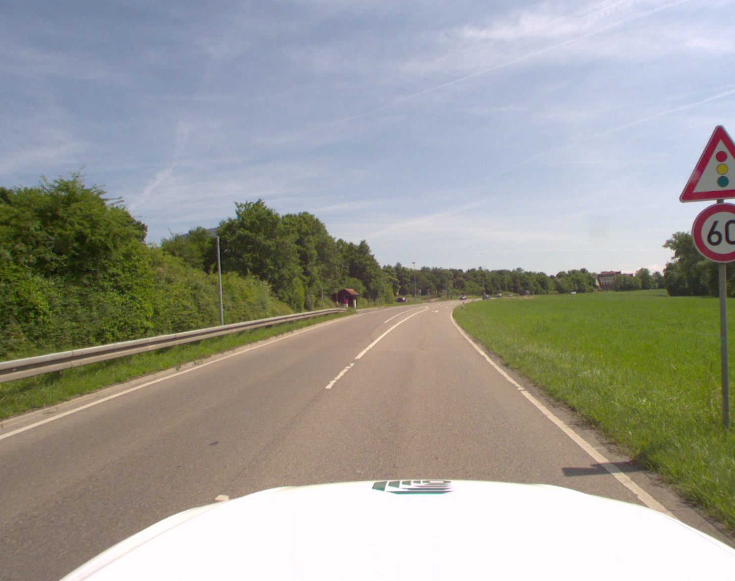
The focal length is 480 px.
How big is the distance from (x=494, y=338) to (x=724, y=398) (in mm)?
9610

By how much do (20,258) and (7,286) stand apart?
42.1 inches

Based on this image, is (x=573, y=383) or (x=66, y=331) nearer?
(x=573, y=383)

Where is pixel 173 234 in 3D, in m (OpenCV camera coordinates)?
(-17.27, -4.92, 45.09)

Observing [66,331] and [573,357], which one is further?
[66,331]

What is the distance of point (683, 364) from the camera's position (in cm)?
877

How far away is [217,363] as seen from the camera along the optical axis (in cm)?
1247

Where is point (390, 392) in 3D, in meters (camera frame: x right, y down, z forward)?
(0.40, 1.64, 7.84)

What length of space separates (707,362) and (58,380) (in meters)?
12.0

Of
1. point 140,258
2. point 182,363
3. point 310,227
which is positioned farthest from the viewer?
point 310,227

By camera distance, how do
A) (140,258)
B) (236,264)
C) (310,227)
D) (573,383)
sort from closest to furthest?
(573,383) → (140,258) → (236,264) → (310,227)

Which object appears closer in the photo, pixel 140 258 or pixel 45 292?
pixel 45 292

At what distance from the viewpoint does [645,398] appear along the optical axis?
5.78m

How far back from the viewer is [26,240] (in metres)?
15.1

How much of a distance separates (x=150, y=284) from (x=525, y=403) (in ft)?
59.3

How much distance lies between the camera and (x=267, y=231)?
4387cm

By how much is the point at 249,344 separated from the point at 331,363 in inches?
263

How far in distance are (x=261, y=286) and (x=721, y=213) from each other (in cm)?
3290

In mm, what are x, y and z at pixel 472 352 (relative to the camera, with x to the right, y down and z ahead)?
(2959, 1721, 13251)

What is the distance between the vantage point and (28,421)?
23.1ft

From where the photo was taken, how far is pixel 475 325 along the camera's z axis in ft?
77.6

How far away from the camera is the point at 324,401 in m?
7.14

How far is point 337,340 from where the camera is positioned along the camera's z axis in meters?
18.4
